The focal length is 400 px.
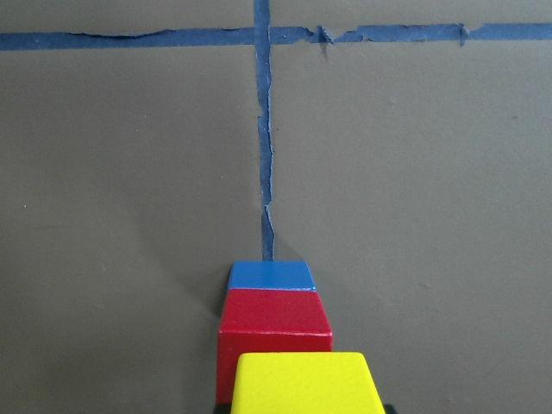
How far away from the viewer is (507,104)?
10.17 inches

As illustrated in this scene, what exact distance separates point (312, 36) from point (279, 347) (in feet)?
0.594

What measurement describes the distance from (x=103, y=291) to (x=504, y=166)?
28.0 centimetres

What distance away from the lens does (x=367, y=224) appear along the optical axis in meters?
0.269

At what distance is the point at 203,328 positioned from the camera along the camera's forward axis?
277mm

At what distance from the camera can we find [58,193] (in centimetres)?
25.6

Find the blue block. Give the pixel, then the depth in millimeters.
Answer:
(270,273), 245 millimeters

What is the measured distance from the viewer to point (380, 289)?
27.7 cm

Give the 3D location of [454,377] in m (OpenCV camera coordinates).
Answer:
(0.130, 0.123, 0.292)

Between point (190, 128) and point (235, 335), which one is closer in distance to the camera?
point (235, 335)

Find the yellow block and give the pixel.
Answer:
[309,383]

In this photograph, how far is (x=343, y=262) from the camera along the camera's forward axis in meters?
0.273

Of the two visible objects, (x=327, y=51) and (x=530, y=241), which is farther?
(x=530, y=241)

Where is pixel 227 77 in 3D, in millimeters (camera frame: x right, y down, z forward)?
(-30, -82, 248)

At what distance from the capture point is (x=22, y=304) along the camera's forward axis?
0.878ft

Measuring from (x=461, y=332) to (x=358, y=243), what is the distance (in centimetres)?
10.1

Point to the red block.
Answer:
[273,321]

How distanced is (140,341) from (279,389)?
16.6cm

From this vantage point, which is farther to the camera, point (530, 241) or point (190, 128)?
point (530, 241)

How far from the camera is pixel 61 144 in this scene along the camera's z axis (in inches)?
9.85
